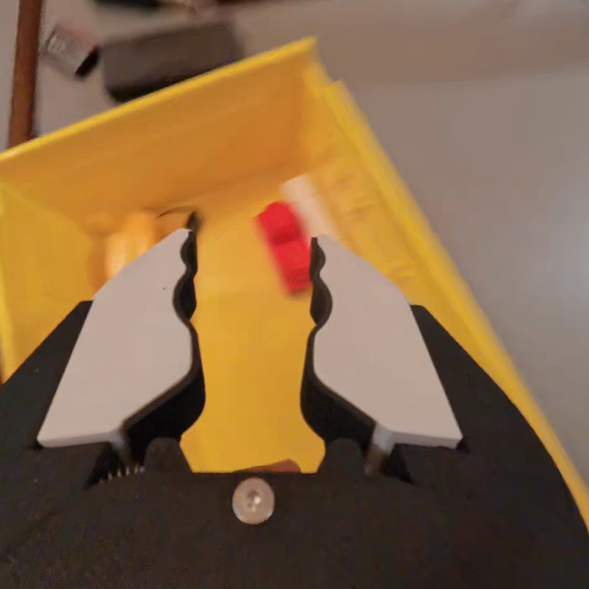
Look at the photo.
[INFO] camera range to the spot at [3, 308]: 16 cm
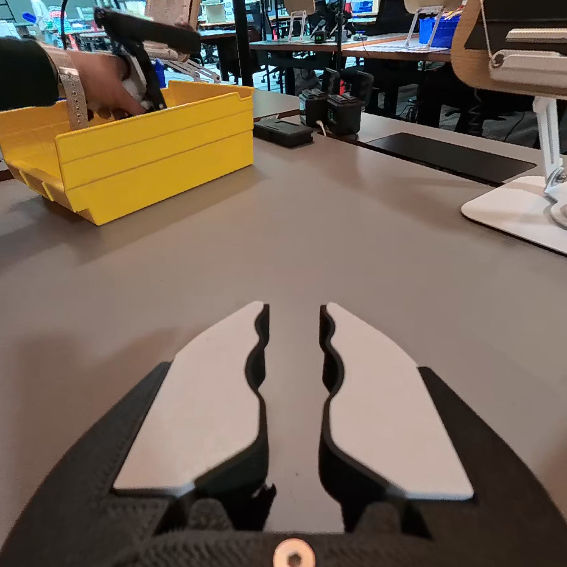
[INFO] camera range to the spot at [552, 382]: 20 cm
